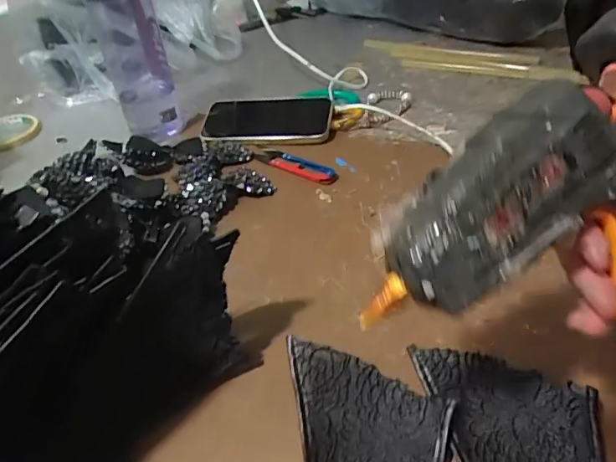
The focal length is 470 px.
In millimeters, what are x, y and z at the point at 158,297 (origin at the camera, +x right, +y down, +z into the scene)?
(-89, 39, 278)

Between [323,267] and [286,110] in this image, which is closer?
[323,267]

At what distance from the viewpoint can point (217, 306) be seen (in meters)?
0.29

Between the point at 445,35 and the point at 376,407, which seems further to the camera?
the point at 445,35

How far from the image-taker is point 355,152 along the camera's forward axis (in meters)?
0.53

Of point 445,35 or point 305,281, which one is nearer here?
point 305,281

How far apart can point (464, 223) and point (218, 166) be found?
37.8cm

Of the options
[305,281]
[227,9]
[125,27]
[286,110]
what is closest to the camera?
[305,281]

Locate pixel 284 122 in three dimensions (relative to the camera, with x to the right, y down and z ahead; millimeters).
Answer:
(-31, -141, 608)

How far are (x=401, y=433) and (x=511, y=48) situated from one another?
0.62 metres

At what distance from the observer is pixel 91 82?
2.222ft

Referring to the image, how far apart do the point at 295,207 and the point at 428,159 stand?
162mm

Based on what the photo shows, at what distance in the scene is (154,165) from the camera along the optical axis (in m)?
0.52

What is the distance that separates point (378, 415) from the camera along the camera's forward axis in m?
0.28

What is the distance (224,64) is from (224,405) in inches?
23.97

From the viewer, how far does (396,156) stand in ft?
1.71

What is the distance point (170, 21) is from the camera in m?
0.75

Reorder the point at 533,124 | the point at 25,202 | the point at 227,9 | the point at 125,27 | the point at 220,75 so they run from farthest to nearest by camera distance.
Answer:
1. the point at 227,9
2. the point at 220,75
3. the point at 125,27
4. the point at 25,202
5. the point at 533,124

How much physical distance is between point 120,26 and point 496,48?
54.3 cm

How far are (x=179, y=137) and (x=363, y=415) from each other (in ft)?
1.38

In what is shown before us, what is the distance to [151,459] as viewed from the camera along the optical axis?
277 millimetres

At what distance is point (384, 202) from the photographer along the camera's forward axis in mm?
457

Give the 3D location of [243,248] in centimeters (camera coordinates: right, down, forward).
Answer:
(-5.7, 1.5, 42.0)
